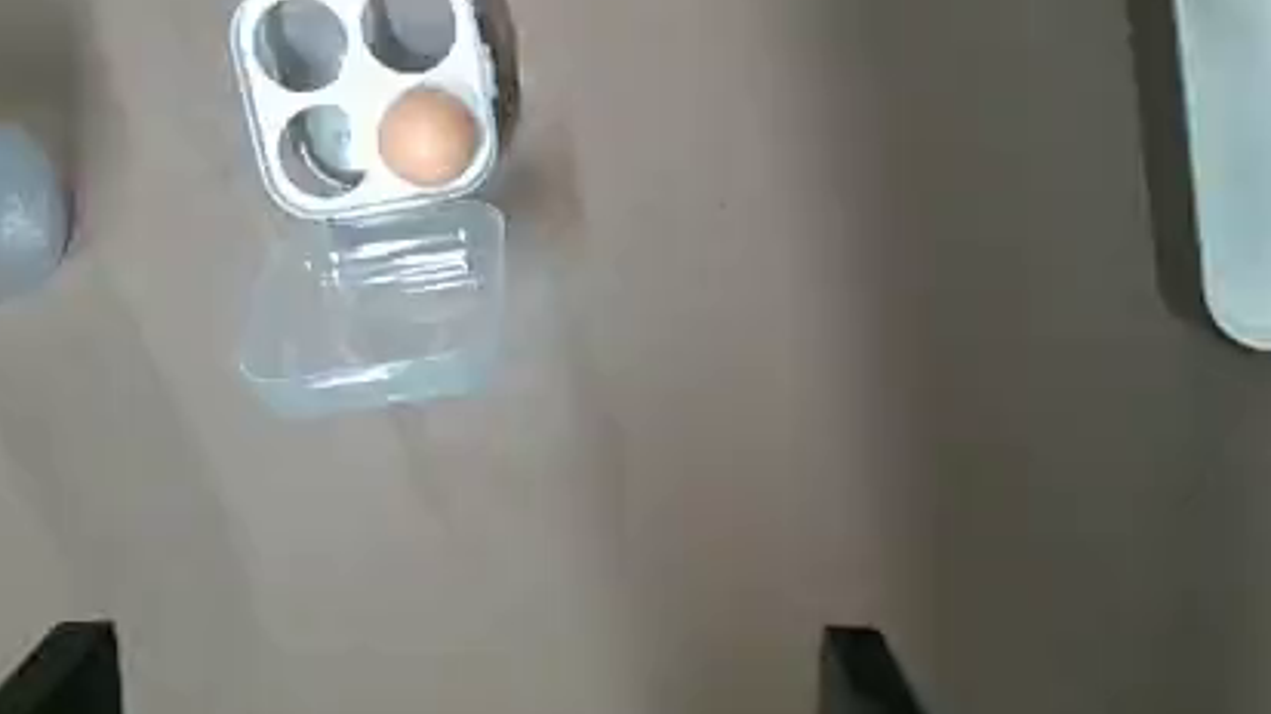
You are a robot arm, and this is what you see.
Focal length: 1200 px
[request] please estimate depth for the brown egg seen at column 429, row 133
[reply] 19 in
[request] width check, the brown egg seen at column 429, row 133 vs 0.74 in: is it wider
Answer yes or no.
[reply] yes
